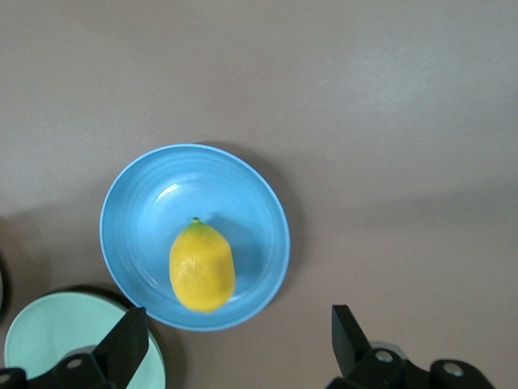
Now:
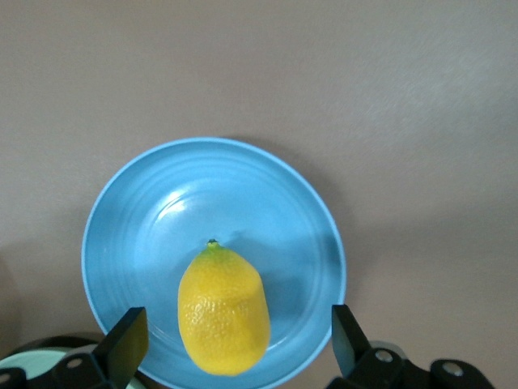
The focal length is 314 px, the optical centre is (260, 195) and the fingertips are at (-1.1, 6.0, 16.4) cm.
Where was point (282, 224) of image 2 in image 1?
[248, 209]
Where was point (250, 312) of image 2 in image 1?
[219, 268]
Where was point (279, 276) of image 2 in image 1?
[245, 245]
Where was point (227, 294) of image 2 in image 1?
[203, 255]
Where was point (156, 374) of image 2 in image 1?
[152, 313]
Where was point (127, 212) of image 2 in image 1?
[133, 195]
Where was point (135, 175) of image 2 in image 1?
[140, 168]
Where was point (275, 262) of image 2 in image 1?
[242, 235]
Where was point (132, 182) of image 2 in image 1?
[137, 173]
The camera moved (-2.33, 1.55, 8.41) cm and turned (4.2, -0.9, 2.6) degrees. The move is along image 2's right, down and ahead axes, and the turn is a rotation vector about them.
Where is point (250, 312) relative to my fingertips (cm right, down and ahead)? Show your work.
Match in image 1: (219, 268)
Lens distortion: small
With the camera's turn undone = (219, 268) rotated by (-4.2, 0.9, -2.6) degrees = (227, 294)
Parallax in x = 227 - 250 = -23 px
Pixels from centre = 227 - 260 = -33 px
Depth = (focal length * move right - pixels from centre * move ahead) / parallax = (314 * (-2.33) - (-33) * 8.41) / (-23) = (-731.62 - (-277.53)) / (-23) = -454.09 / (-23) = 19.7 cm
Right of the camera = (x - centre x) * depth / focal length = (250 - 260) * 19.7 / 314 = -0.6 cm
Down from the camera = (y - centre y) * depth / focal length = (312 - 195) * 19.7 / 314 = 7.3 cm
From the fingertips = (right, down, depth) - fingertips = (-0.6, 7.3, 19.7) - (-1.1, 6.0, 16.4) = (0.5, 1.3, 3.3) cm
Between the fingers? no
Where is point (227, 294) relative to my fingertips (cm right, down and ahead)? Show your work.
Match in image 1: (203, 255)
Lens distortion: small, but the point shifts too little to triangulate reliably
Estimated depth ≈ 19.7 cm
Right of the camera = (x - centre x) * depth / focal length = (227 - 260) * 19.7 / 314 = -2.1 cm
Down from the camera = (y - centre y) * depth / focal length = (294 - 195) * 19.7 / 314 = 6.2 cm
From the fingertips = (right, down, depth) - fingertips = (-2.1, 6.2, 19.7) - (-1.1, 6.0, 16.4) = (-1.0, 0.2, 3.3) cm
Between the fingers? no
